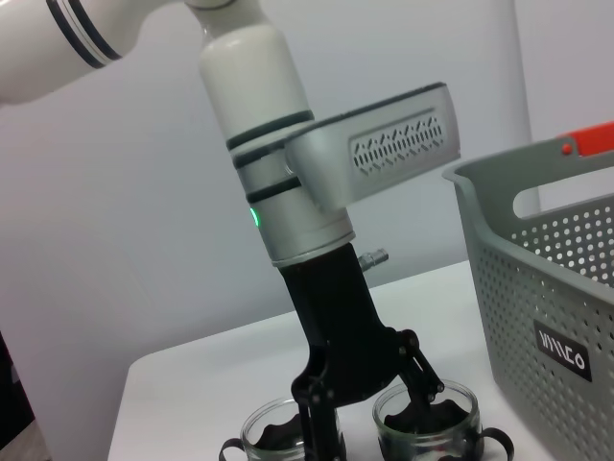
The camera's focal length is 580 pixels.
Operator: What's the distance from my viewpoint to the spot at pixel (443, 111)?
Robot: 0.346 m
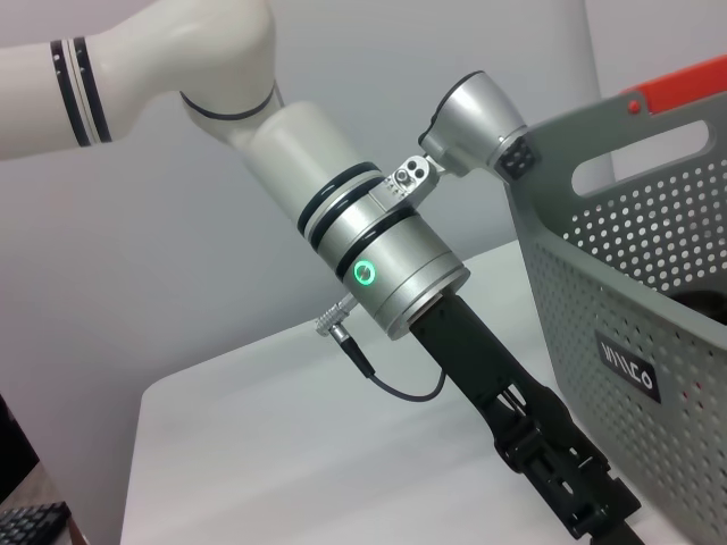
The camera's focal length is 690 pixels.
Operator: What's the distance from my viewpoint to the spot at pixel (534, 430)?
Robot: 0.356 m
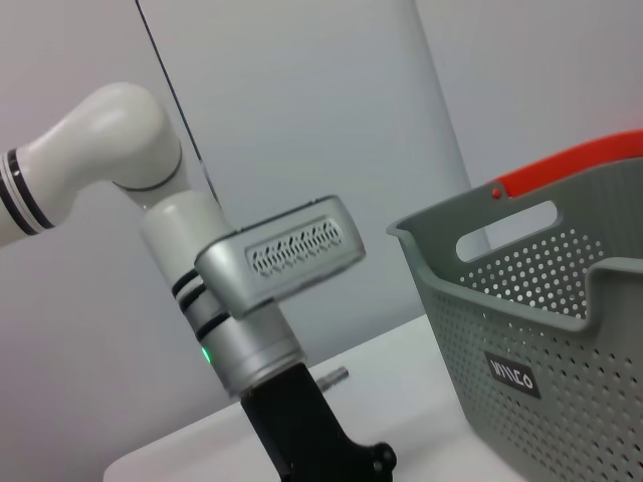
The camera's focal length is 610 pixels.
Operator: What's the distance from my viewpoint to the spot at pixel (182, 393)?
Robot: 0.797 m
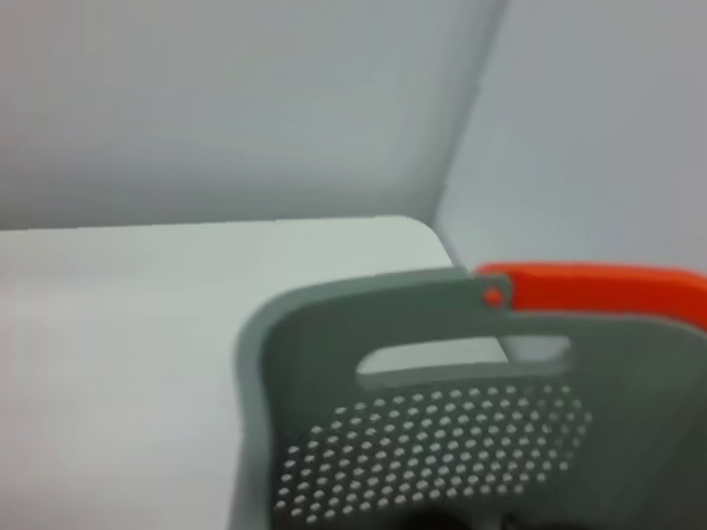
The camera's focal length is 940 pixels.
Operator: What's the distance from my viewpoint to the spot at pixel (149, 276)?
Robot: 0.649 m
